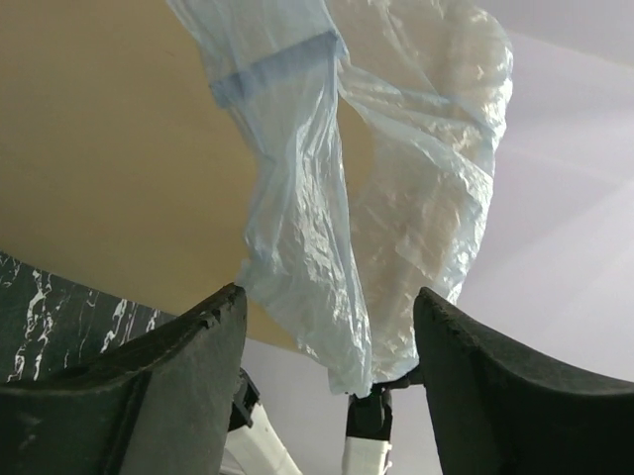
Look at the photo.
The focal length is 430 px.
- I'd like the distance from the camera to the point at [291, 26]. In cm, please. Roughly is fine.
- ~12 centimeters
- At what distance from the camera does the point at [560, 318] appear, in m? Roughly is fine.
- ~0.81 meters
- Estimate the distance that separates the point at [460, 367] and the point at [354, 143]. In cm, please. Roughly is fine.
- ~11 centimeters
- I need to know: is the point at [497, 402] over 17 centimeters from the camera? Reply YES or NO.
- NO
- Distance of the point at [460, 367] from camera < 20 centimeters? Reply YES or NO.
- YES
